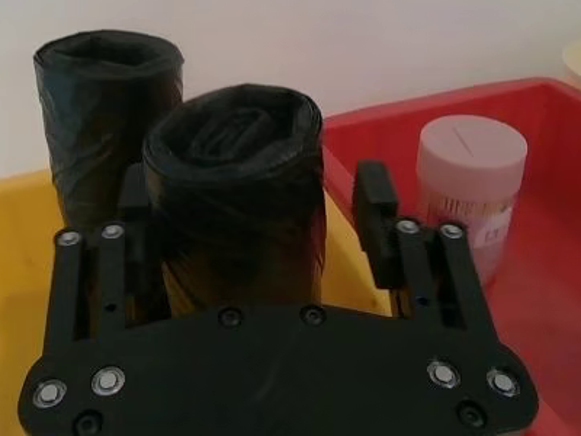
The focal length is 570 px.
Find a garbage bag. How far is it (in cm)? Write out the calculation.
Pixel: (233, 159)
Edges: (153, 205), (322, 189)
Span in the image = sqrt((322 - 153)^2 + (205 - 189)^2) = 170 px
True span: about 4.6 cm
Depth = focal length * true span / span in the image = 570 * 4.6 / 170 = 15.4 cm
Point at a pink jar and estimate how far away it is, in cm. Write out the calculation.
Pixel: (471, 156)
Edges: (420, 184), (513, 208)
Span in the image = sqrt((513 - 420)^2 + (208 - 184)^2) = 96 px
True span: about 4.8 cm
Depth = focal length * true span / span in the image = 570 * 4.8 / 96 = 28.5 cm
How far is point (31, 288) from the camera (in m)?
0.353
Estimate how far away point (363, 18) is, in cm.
40.5
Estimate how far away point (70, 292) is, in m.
0.136
